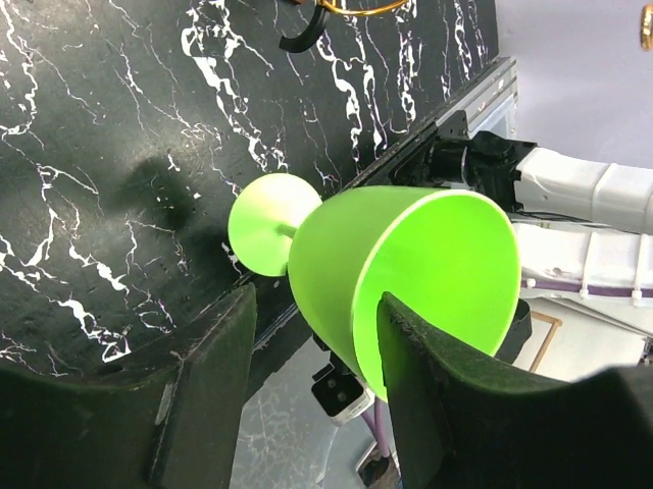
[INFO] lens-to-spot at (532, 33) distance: 658 mm
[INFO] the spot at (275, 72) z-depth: 380 mm
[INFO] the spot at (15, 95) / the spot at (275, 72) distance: 211 mm
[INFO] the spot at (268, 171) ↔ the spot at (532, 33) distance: 557 mm
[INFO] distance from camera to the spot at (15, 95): 250 mm
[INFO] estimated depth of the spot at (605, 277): 344 mm
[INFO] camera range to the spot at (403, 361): 96 mm
